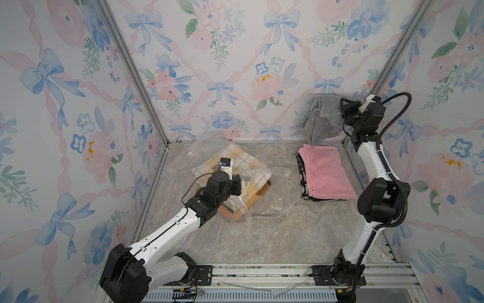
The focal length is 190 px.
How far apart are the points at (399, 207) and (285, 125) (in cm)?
76.8
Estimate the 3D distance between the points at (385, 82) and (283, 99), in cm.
49.3
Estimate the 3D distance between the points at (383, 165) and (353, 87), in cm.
59.3
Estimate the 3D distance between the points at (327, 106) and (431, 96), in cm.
35.2
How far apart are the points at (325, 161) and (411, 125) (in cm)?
39.1
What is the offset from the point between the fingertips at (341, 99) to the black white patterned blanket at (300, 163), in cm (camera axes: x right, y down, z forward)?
-11.4, 28.9, 23.9
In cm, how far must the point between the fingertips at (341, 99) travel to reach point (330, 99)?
5.9
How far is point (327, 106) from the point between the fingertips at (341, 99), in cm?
7.7
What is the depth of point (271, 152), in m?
1.185
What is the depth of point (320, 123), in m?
0.958
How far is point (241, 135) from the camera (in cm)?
123.9
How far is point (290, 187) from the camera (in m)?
1.022
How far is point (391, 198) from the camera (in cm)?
56.9
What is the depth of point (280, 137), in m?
1.258
